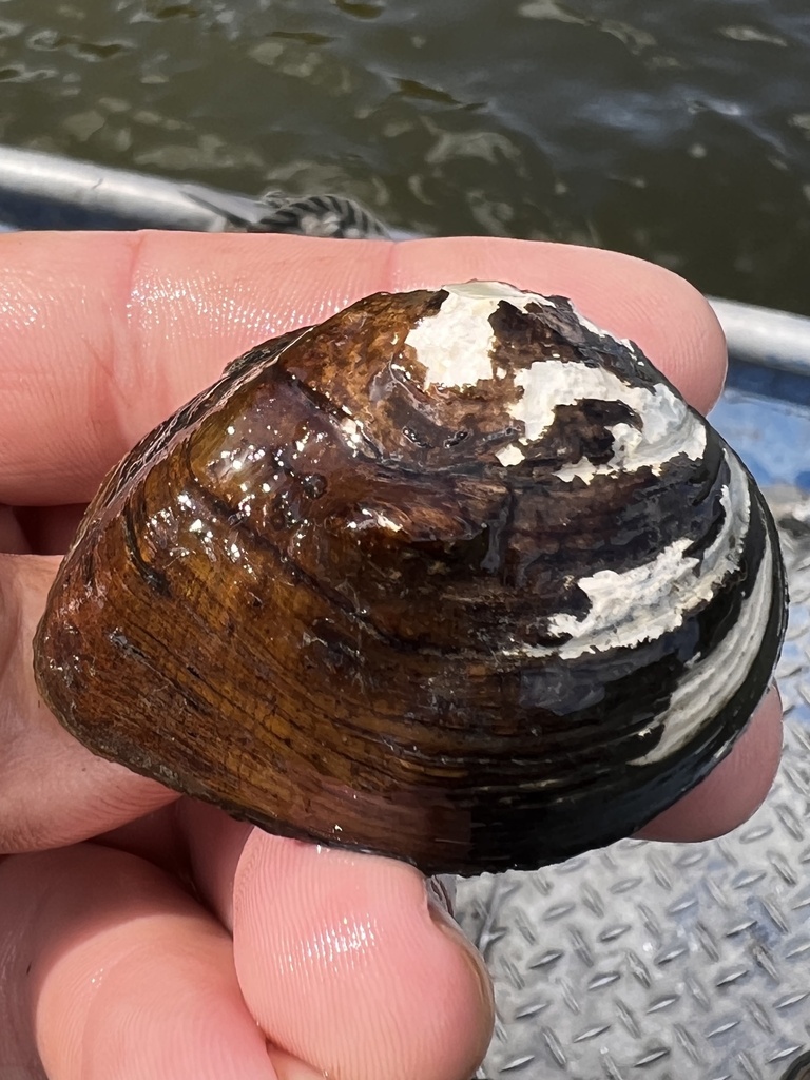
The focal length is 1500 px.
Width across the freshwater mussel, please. About 6.6 cm
